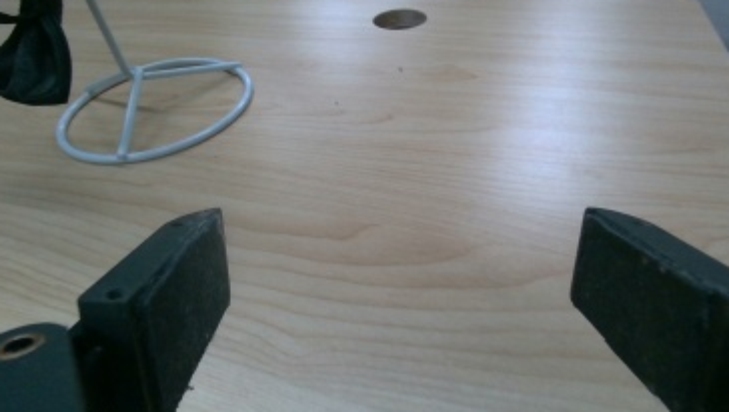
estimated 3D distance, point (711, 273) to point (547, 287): 12 centimeters.
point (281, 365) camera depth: 17 centimeters.
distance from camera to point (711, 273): 7 centimeters.
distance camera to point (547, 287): 18 centimeters.
